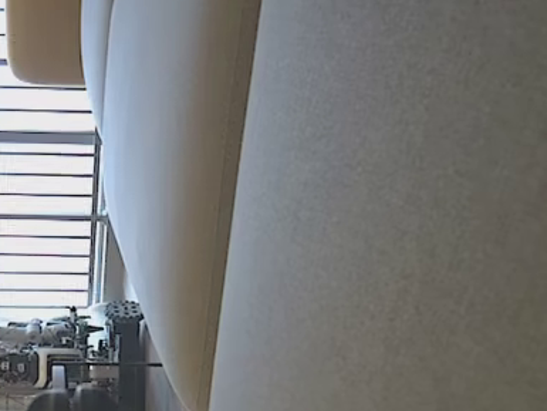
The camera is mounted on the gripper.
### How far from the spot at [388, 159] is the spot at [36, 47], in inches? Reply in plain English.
Taking depth into account, the spot at [36, 47] and the spot at [388, 159] are 116.2 in apart.

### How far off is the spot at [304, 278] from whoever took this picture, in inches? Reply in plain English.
The camera is separated from the spot at [304, 278] by 12.1 in.

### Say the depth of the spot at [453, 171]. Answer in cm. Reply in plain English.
The z-distance from the camera to the spot at [453, 171] is 21.9 cm.

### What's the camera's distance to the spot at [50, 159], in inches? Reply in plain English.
From the lens, the spot at [50, 159] is about 164.7 in away.

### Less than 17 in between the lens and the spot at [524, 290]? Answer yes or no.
Yes

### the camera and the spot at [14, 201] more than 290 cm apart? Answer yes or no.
Yes

